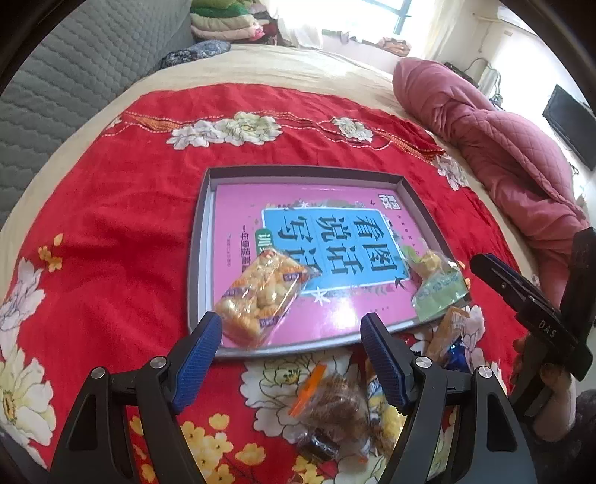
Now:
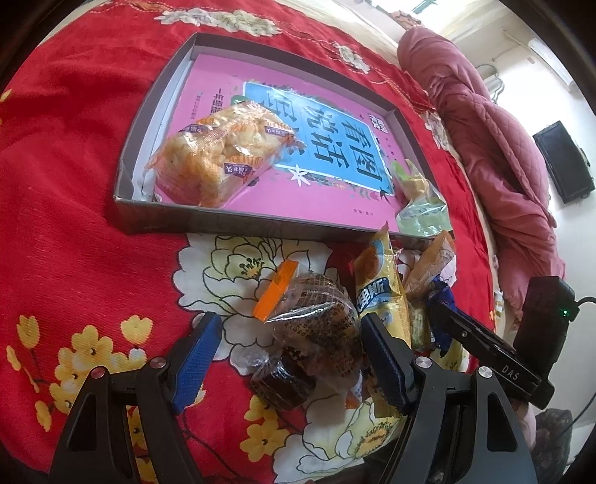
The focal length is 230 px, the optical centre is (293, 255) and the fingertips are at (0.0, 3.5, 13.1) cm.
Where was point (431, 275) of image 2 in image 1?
[445, 347]
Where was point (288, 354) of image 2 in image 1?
[318, 430]
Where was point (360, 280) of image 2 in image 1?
[369, 376]
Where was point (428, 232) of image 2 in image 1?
[443, 305]
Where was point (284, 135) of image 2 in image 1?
[299, 276]
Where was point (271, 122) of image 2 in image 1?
[287, 268]
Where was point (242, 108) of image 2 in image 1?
[263, 262]
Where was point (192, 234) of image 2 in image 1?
[248, 362]
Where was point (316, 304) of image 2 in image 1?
[332, 401]
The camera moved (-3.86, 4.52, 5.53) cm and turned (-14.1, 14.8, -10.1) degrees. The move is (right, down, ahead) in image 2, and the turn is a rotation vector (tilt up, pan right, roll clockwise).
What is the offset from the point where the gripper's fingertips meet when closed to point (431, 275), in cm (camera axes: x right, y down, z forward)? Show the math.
Same point in image 1: (445, 347)
Lens distortion: too large to triangulate
Depth by eye: about 18.1 cm
Right of the camera: about 12.5 cm
Down from the camera: about 1.8 cm
Offset = (right, down, depth) - fingertips = (12.5, 1.8, 18.1) - (0.0, 3.5, 13.1) = (12.5, -1.7, 5.0) cm
Would closing now pinch that exact spot? no
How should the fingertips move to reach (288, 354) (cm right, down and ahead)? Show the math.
Same point in image 1: (318, 430)
Lens distortion: significant, but it mostly cancels in the depth
With the camera's turn undone = (318, 430) rotated by (14.1, -14.8, 10.1) degrees = (236, 352)
Disparity in x = 236 - 288 = -52 px
Pixels from centre = 236 - 293 = -57 px
Depth = (focal length * move right - pixels from centre * move ahead) / disparity = (230 * (-3.86) - (-57) * 5.53) / (-52) = (-887.8 - (-315.21)) / (-52) = -572.59 / (-52) = 11.0 cm
Right of the camera: about -0.3 cm
Down from the camera: about 5.1 cm
Offset = (right, down, depth) - fingertips = (-0.3, 5.1, 11.0) - (0.0, 3.5, 13.1) = (-0.3, 1.6, -2.1) cm
Would closing now pinch that exact spot? maybe
